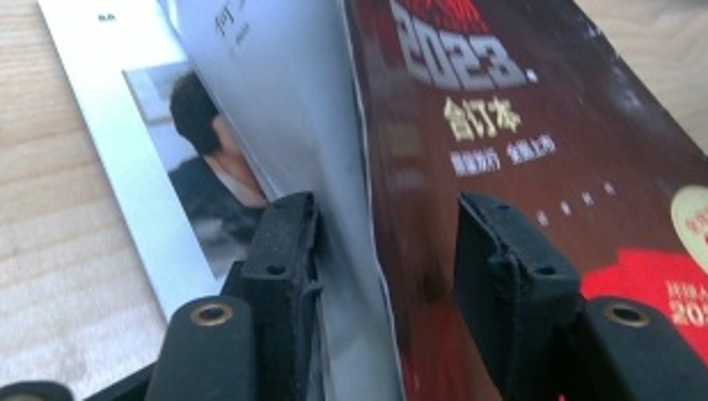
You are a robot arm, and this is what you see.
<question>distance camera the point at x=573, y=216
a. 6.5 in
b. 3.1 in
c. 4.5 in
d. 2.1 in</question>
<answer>a. 6.5 in</answer>
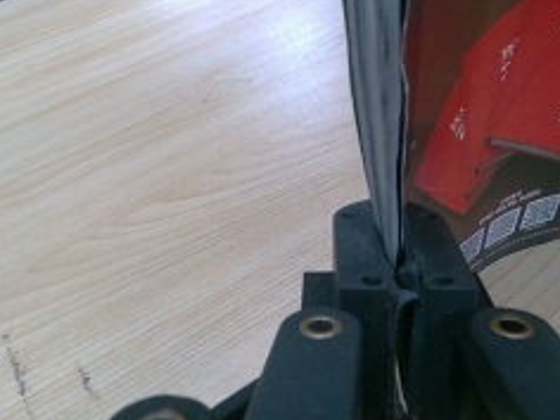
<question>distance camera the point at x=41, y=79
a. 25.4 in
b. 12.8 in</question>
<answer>b. 12.8 in</answer>
